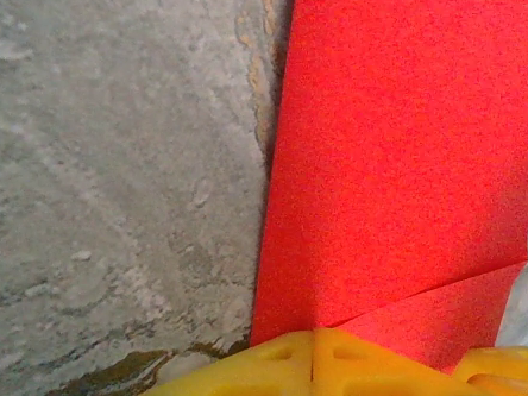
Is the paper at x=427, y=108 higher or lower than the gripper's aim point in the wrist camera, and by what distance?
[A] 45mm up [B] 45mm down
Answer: A
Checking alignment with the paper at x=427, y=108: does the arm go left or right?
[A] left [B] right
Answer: B
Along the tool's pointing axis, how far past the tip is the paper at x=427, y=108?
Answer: 20mm.
